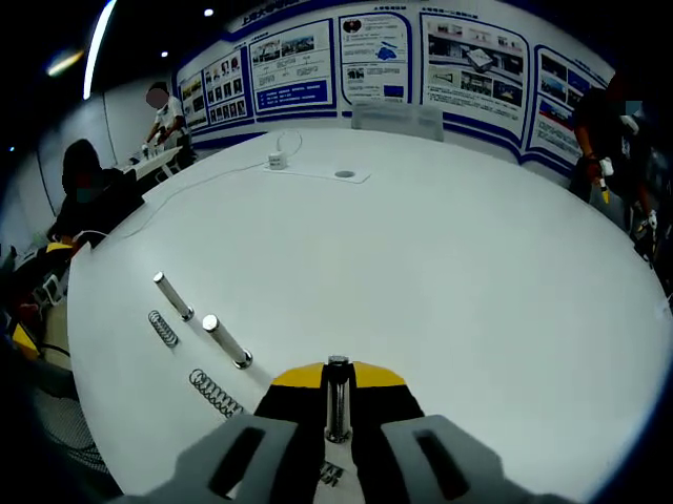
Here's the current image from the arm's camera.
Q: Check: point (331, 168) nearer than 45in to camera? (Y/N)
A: Y
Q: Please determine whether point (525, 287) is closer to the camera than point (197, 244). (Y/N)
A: Y
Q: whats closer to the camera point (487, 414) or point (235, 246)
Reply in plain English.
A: Point (487, 414) sits closer.
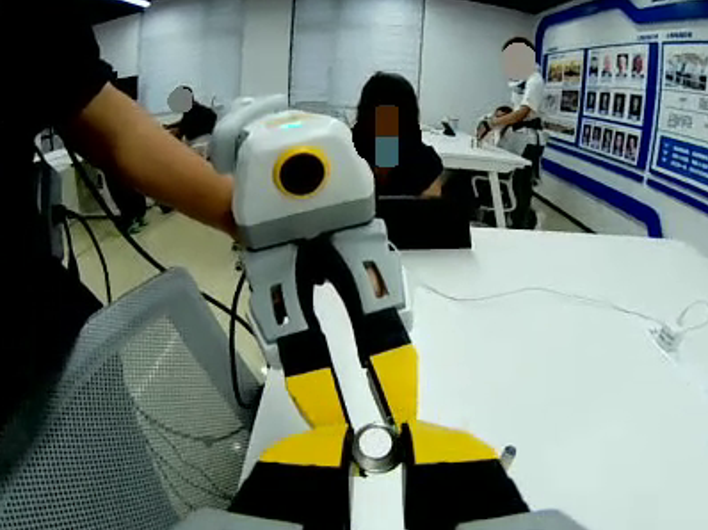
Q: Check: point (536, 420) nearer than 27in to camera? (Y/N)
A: Y
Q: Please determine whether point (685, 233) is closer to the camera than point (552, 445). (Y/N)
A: N
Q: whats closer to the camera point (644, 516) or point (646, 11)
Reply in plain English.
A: Point (644, 516) sits closer.
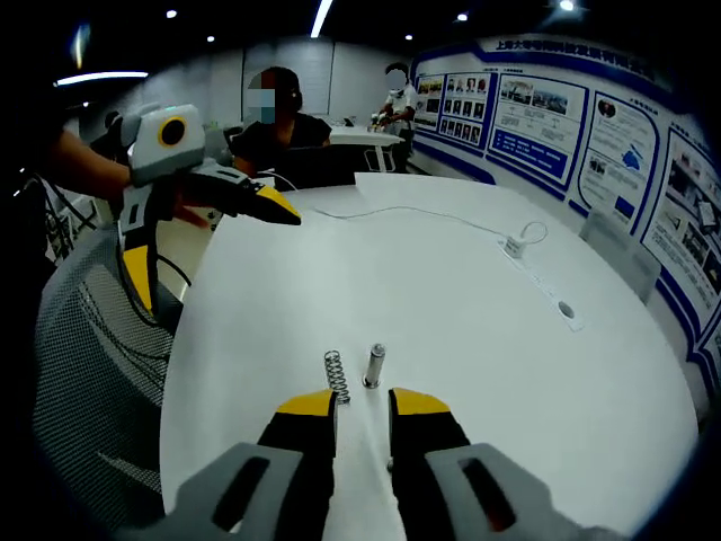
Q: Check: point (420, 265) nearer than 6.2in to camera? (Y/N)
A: N
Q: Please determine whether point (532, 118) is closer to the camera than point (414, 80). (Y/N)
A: Y
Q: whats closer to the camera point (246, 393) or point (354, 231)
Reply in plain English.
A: Point (246, 393) sits closer.
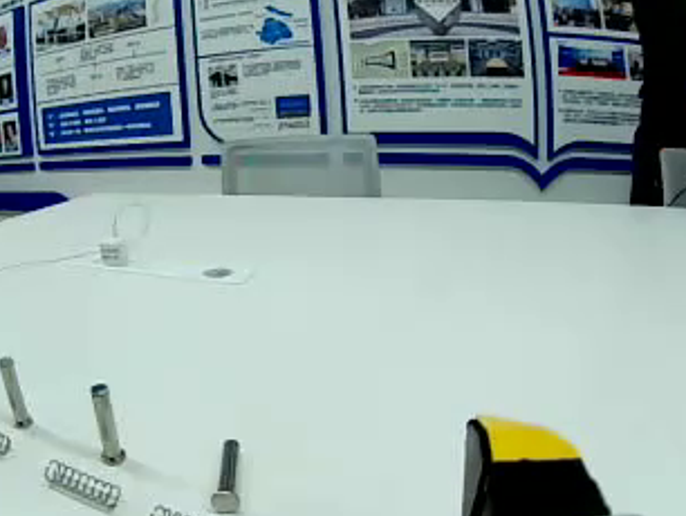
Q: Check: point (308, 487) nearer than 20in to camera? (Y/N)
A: Y
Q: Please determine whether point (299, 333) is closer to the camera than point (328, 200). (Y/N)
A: Y
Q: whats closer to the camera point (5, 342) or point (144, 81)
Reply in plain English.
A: Point (5, 342) sits closer.
